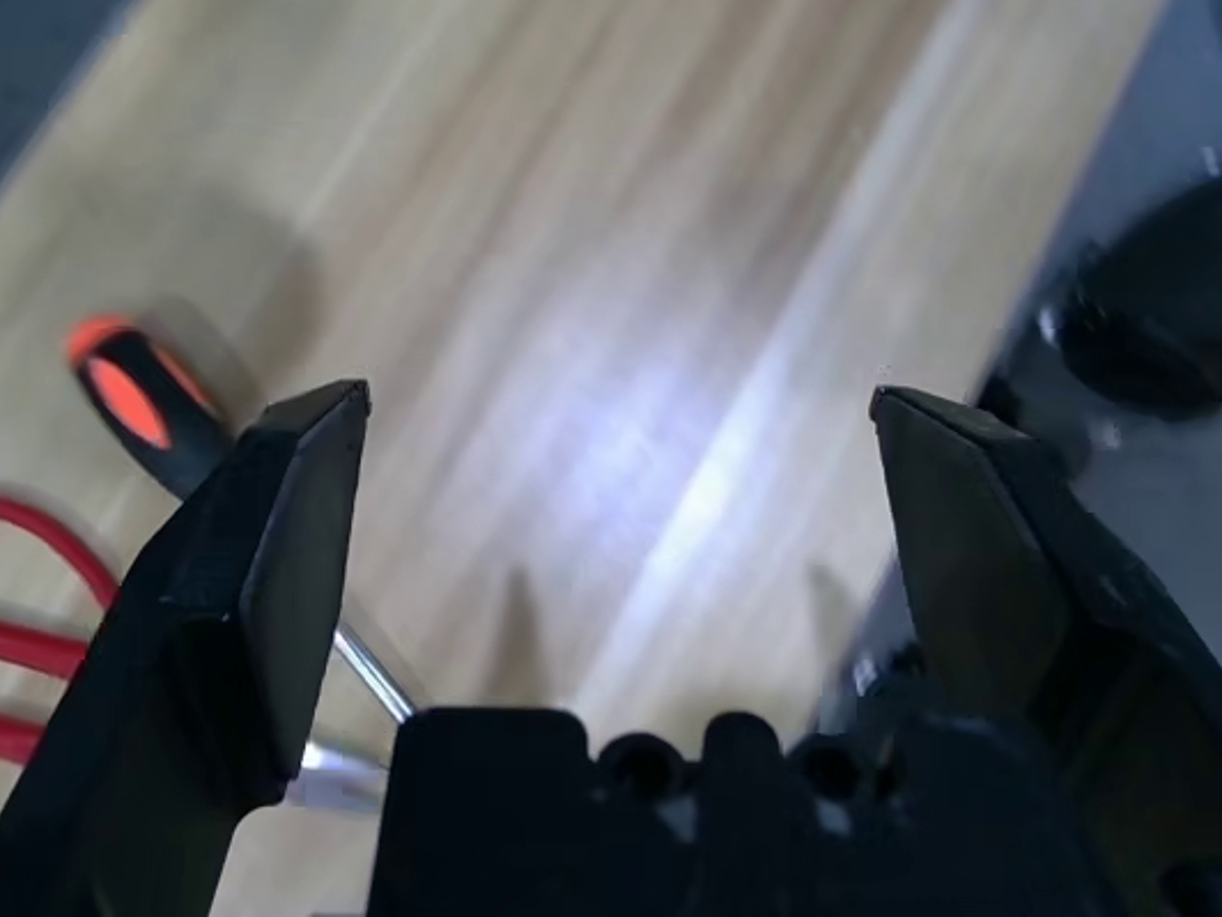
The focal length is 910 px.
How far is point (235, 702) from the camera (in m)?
0.082
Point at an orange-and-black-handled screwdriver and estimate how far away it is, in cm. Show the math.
Location: (161, 417)
Opposite edges: (111, 430), (182, 368)
Apparent span = sqrt((182 - 111)^2 + (430 - 368)^2) = 94 px
Real span ≈ 2.4 cm
Distance from the camera = focal length * real span / apparent span = 910 * 2.4 / 94 = 23.2 cm
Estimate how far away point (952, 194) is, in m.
0.246
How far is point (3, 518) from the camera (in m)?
0.258
